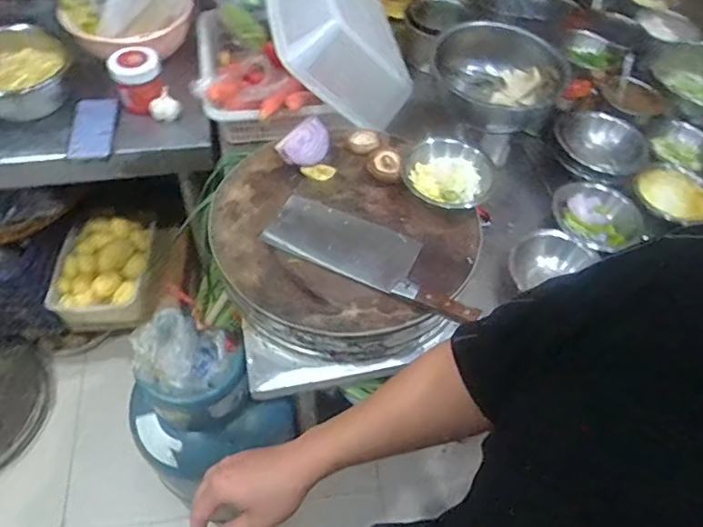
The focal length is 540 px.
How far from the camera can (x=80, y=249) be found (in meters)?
1.405

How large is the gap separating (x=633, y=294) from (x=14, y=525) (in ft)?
5.034

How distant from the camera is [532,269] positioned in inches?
35.32

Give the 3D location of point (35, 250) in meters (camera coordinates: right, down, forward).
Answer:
(-0.772, -0.032, 1.329)

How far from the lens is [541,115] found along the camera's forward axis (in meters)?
1.026

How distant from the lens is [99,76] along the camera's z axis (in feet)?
3.421

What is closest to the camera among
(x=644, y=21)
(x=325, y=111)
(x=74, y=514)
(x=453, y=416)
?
(x=453, y=416)

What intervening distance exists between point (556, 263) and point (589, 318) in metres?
0.464

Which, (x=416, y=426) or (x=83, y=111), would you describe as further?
(x=83, y=111)

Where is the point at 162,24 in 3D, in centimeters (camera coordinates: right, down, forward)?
(-36.3, -46.0, 104.6)

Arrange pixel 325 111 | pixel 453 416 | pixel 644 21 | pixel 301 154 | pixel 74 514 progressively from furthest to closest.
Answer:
pixel 74 514 > pixel 644 21 > pixel 325 111 > pixel 301 154 > pixel 453 416

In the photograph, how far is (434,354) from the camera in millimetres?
545

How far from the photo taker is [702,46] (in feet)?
3.814

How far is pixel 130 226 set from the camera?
1.419 m

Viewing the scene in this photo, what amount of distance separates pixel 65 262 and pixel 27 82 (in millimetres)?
517

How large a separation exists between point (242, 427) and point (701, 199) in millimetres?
926

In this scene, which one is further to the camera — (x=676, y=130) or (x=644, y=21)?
(x=644, y=21)

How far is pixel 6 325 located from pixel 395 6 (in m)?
1.253

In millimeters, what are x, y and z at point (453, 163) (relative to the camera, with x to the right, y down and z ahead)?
(170, -168, 908)

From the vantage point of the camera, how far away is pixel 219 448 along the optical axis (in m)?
0.980

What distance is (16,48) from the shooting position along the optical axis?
3.383ft

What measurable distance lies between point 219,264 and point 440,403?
1.359ft

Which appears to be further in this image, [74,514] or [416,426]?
[74,514]
